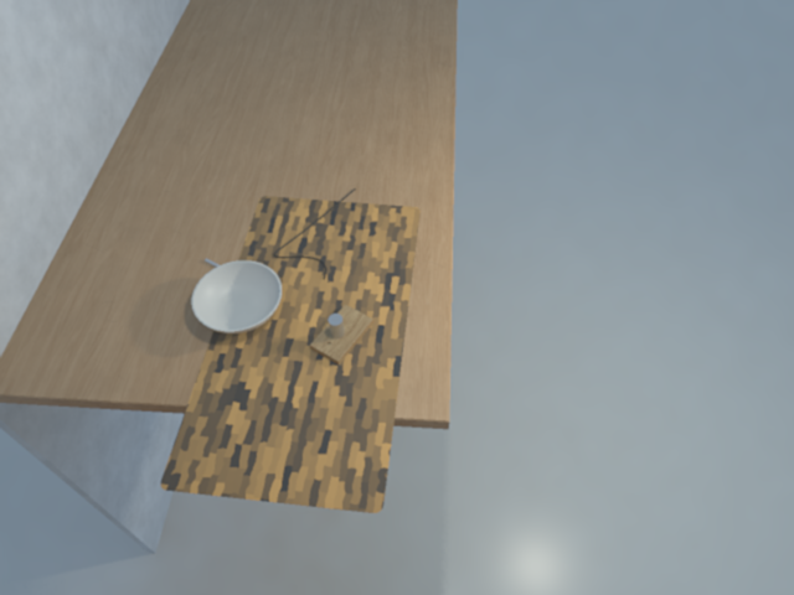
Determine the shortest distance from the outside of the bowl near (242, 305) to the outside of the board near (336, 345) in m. 0.084 m.
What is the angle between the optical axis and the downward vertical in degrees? 37°.
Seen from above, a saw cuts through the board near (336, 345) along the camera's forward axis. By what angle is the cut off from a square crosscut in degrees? 57°.
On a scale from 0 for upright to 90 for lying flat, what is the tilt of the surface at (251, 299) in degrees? 89°.
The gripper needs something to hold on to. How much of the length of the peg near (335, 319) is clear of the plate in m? 0.041 m.
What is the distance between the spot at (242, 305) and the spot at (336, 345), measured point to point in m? 0.198 m.
